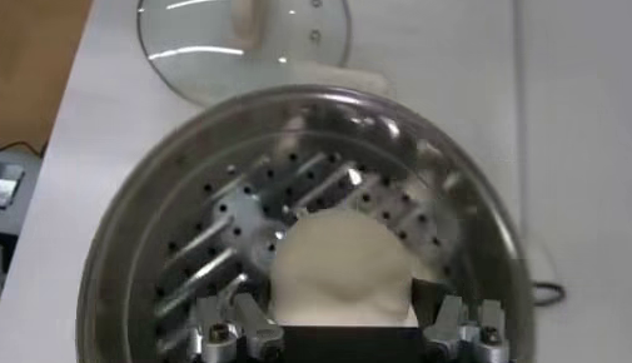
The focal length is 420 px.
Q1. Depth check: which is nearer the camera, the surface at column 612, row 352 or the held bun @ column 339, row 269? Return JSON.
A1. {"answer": "held bun @ column 339, row 269"}

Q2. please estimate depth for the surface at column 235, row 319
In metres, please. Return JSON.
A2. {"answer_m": 0.161}

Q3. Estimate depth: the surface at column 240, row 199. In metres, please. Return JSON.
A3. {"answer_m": 0.342}

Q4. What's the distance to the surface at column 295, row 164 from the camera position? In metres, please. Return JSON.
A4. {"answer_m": 0.353}

